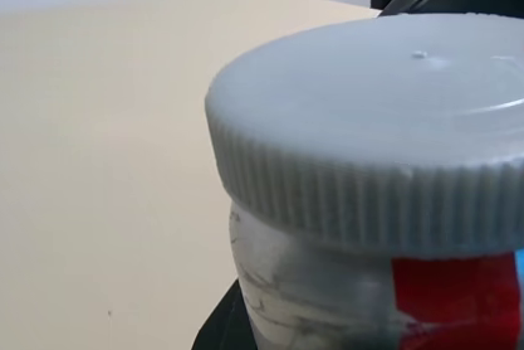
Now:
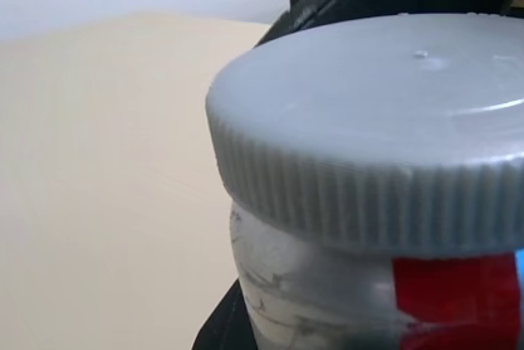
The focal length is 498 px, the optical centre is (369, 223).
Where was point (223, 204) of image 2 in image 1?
hidden
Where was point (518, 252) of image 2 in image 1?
on the gripper
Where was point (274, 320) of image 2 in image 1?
on the gripper
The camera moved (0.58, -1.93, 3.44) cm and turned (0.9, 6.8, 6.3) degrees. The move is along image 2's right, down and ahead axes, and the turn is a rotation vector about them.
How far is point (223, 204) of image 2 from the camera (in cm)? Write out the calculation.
In image 1: hidden, so can't triangulate
Depth: about 33.5 cm
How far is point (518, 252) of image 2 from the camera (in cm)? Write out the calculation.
In image 1: it moves with the camera, so can't triangulate
Depth: about 5.7 cm
